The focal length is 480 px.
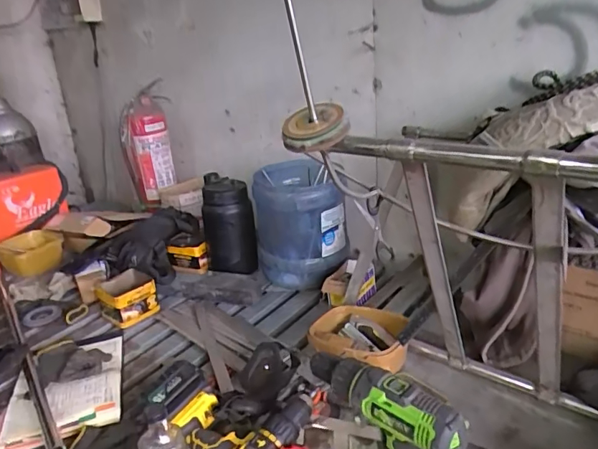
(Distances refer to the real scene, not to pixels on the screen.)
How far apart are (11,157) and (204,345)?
4.098 feet

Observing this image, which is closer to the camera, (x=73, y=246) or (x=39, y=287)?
(x=39, y=287)

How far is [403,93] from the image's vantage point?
1.182 m

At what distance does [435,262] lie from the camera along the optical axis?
70.7cm

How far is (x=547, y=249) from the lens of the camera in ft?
1.850

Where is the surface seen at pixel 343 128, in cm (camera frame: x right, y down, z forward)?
(5.5, -11.9, 59.1)

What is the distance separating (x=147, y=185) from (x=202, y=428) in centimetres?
101.1

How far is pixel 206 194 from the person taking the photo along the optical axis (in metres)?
1.236

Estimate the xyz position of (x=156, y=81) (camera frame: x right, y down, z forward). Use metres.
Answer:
(-0.421, -0.423, 1.413)

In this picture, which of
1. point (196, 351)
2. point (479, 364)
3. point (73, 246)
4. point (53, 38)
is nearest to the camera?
point (479, 364)

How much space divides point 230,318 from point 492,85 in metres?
0.878

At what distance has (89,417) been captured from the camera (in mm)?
864

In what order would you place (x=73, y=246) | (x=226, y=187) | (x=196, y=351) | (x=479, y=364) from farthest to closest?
(x=73, y=246) > (x=226, y=187) > (x=196, y=351) > (x=479, y=364)

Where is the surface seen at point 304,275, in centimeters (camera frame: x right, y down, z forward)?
(1.4, 12.8, 120.5)

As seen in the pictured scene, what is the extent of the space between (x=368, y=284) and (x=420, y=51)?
54.5cm

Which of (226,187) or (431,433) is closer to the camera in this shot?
(431,433)

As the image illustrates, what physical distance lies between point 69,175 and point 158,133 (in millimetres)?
876

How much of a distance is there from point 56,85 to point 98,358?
1484 mm

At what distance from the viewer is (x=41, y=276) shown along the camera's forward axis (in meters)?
1.379

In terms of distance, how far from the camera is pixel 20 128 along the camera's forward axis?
1777mm

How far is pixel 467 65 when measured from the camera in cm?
113.2

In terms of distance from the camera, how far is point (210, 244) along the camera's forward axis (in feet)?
4.310

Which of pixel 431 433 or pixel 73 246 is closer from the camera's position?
pixel 431 433
